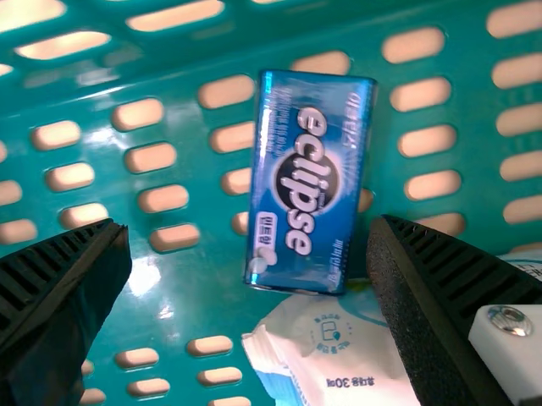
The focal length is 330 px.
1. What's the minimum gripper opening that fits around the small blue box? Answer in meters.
Somewhere near 0.037 meters.
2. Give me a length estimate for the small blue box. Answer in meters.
0.078 meters end to end.
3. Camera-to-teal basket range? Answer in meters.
Depth: 0.131 meters.
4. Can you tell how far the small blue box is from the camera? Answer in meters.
0.109 meters from the camera.
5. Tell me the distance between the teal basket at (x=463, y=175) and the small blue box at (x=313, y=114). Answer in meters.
They're about 0.069 meters apart.
